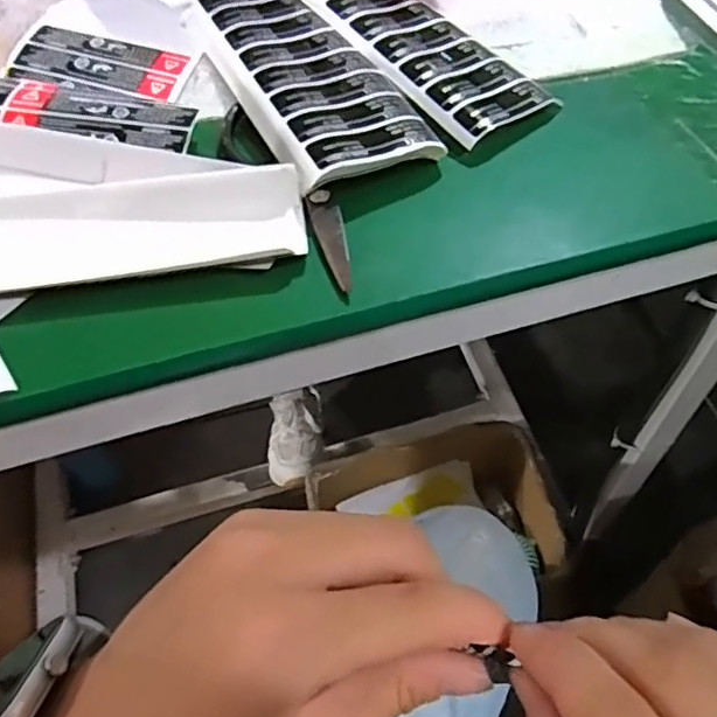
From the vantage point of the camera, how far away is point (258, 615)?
0.157m

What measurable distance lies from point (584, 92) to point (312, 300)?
266mm

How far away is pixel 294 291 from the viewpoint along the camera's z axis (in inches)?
14.82

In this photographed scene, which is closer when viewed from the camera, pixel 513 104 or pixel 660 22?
pixel 513 104

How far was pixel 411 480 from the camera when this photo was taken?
3.465 ft

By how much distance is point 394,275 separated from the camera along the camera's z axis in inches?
14.87

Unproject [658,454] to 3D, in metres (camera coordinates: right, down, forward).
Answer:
(0.331, 0.106, 0.714)

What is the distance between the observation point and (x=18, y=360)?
364 millimetres

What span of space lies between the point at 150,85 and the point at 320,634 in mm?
437

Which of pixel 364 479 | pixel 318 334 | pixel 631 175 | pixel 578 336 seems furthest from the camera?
pixel 578 336

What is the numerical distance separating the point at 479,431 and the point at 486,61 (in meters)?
0.658

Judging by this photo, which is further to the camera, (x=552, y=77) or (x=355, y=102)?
(x=552, y=77)

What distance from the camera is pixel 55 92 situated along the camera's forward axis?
0.449 meters

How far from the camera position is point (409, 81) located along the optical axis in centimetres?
44.7

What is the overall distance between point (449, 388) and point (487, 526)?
75.8 centimetres

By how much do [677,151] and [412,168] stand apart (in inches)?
6.89

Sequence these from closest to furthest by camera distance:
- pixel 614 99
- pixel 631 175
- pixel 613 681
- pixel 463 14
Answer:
1. pixel 613 681
2. pixel 631 175
3. pixel 614 99
4. pixel 463 14

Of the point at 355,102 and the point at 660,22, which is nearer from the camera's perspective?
the point at 355,102

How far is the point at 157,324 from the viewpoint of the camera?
0.375 m

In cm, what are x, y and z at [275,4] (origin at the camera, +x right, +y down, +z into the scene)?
(-6.1, -26.3, 49.7)

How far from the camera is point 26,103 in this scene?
44.0 centimetres

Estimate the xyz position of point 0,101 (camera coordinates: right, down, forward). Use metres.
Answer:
(-0.230, -0.166, 0.442)

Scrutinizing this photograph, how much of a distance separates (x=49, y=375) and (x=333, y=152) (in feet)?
0.661
